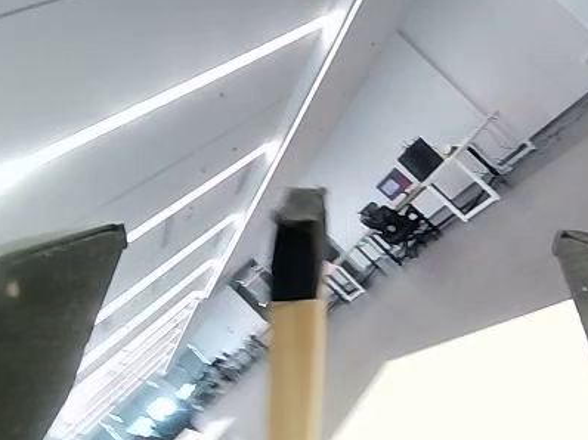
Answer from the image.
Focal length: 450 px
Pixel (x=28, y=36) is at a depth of 212.2 centimetres.
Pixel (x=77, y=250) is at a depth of 8.1 centimetres.
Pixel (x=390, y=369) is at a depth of 80.5 centimetres.
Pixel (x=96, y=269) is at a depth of 8.8 centimetres.
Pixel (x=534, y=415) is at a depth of 38.5 centimetres.
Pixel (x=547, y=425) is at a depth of 36.0 centimetres.
